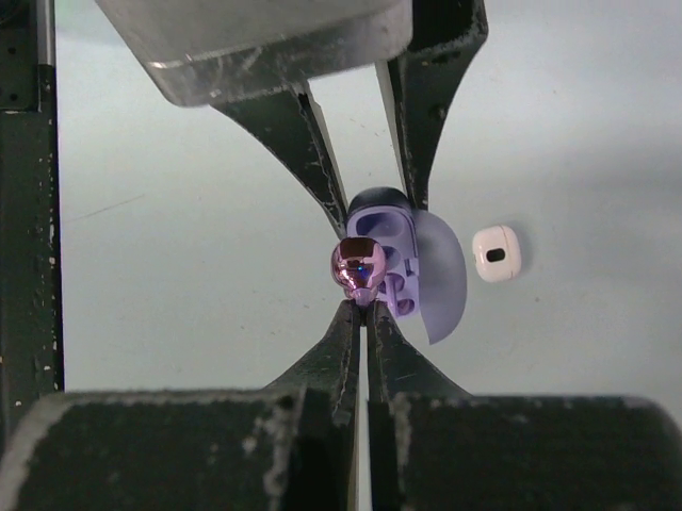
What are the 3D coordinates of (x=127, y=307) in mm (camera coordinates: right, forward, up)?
(-194, 428, -47)

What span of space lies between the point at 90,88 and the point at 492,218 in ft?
1.309

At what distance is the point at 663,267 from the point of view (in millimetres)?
473

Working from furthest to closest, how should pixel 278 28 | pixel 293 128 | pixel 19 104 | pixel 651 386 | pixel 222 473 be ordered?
pixel 651 386
pixel 19 104
pixel 293 128
pixel 278 28
pixel 222 473

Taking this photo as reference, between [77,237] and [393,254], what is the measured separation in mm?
349

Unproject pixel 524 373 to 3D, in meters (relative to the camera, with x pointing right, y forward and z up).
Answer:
(0.190, 0.460, -0.121)

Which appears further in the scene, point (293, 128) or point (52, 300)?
point (52, 300)

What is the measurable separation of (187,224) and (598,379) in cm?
44.5

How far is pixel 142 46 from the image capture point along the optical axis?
6.5 centimetres

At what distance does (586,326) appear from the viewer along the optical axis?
0.465 meters

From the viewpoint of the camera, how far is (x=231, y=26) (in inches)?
2.52

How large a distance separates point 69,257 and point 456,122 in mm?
385

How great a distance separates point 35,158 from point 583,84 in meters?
0.536

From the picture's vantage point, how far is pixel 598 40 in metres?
0.467

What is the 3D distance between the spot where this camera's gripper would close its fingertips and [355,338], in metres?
0.042

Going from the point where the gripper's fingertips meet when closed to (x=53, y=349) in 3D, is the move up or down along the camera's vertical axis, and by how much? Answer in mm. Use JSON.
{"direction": "down", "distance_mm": 67}

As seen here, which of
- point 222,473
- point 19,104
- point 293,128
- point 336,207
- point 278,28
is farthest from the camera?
point 19,104

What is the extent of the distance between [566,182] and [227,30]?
0.474 metres

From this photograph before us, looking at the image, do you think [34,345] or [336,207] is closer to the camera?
[336,207]

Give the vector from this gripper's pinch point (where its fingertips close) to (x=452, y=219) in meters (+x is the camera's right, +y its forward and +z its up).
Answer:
(0.104, 0.305, 0.053)

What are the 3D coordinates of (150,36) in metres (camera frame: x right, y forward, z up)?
(-0.026, 0.065, 0.030)

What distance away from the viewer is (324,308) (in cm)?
44.3

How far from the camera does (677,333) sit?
474 mm

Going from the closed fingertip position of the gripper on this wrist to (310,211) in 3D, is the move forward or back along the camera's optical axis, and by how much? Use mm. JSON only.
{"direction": "forward", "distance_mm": 293}

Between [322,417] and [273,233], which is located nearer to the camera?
[322,417]

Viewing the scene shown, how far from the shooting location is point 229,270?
0.436 meters

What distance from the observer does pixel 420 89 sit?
0.449 ft
